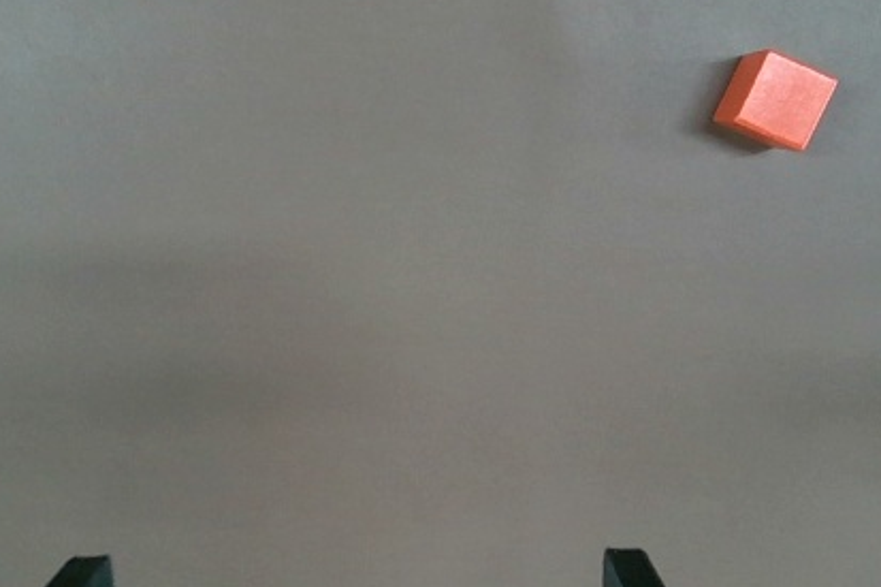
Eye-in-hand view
Quick check: width of the red block? 59 mm
If I'm looking through this camera, how far away is the red block? 517 mm
